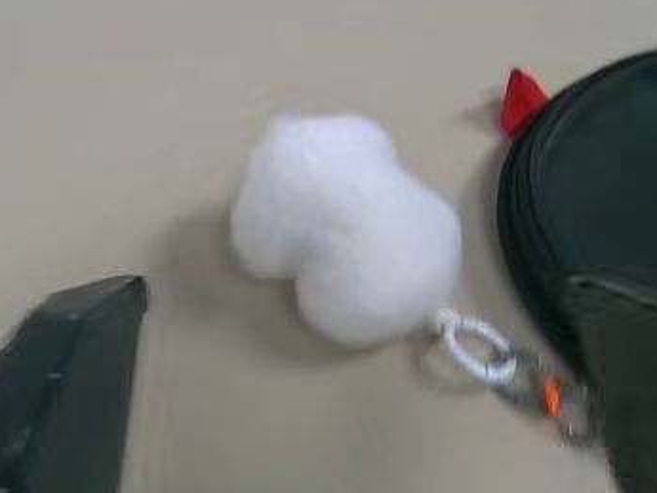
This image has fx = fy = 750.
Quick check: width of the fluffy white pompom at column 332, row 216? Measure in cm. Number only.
4.3
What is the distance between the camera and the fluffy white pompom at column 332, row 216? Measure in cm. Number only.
19.1
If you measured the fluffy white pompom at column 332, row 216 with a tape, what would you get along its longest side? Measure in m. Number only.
0.065
